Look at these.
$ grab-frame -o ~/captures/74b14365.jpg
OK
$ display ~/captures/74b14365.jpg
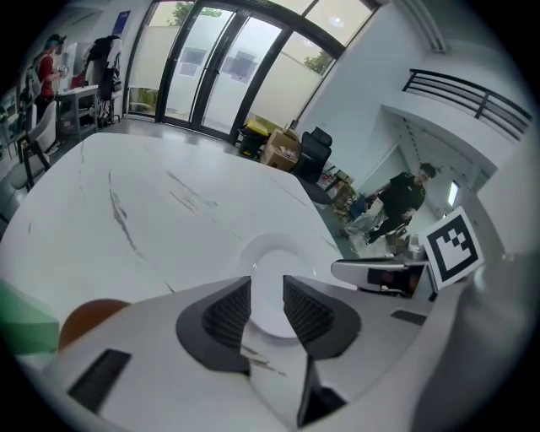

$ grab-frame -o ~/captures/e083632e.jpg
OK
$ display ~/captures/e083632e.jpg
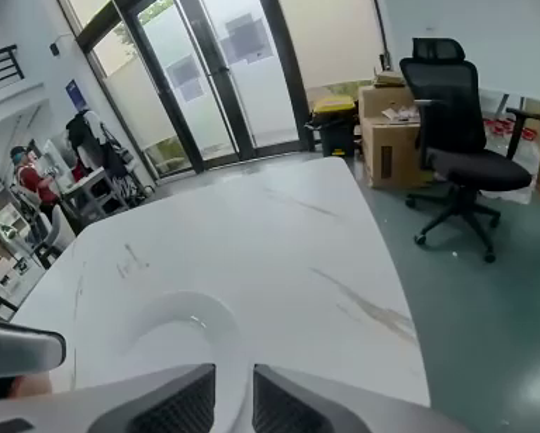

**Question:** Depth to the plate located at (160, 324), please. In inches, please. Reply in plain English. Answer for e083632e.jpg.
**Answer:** From where the picture was taken, the plate located at (160, 324) is about 6.6 inches away.

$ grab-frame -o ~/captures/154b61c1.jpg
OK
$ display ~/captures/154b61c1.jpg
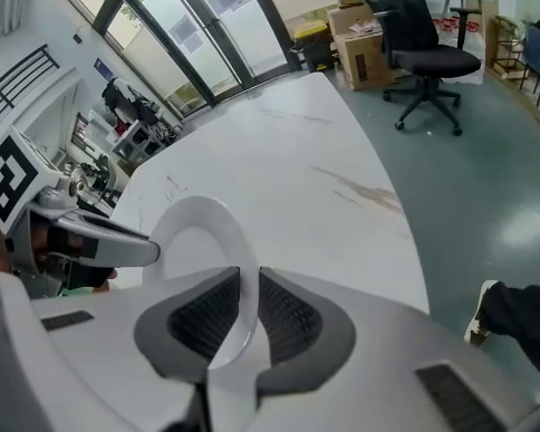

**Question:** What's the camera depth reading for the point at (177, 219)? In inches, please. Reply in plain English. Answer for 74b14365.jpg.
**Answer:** The distance from the camera to the point at (177, 219) is 6.2 inches.

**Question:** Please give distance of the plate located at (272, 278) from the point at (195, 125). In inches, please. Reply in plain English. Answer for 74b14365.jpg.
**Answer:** Measured in 3D, the distance from the plate located at (272, 278) to the point at (195, 125) is 113.2 inches.

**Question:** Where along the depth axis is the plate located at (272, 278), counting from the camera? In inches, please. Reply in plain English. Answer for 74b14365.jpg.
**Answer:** In camera coordinates, the plate located at (272, 278) has a depth of 6.6 inches.

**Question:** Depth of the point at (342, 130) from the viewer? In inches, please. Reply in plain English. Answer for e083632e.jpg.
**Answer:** The point at (342, 130) appears at a camera distance of 83.6 inches.

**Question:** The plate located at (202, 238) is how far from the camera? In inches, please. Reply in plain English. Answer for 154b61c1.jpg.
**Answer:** The z-distance from the camera to the plate located at (202, 238) is 5.7 inches.

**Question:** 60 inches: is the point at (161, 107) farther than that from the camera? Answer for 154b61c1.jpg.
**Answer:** Yes

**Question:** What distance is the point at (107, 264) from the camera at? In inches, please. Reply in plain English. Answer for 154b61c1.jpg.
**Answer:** The range from the camera to the point at (107, 264) is 4.5 inches.

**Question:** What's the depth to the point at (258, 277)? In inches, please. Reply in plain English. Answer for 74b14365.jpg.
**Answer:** From the lens, the point at (258, 277) is about 6.3 inches away.

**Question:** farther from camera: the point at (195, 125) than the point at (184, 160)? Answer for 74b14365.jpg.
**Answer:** Yes

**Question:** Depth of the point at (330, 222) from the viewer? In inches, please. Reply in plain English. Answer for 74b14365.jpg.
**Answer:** The camera sees the point at (330, 222) at a depth of 94.8 inches.

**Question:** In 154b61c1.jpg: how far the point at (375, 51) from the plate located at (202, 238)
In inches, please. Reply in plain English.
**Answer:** Straight-line distance, the point at (375, 51) to the plate located at (202, 238): 70.7 inches.

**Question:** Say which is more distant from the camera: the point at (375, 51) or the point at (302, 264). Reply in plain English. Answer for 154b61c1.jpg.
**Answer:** Ranking the point at (375, 51) and the point at (302, 264) by depth, the farther comes out as the point at (375, 51).

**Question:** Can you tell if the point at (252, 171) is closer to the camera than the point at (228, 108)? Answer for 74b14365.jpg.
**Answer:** Yes

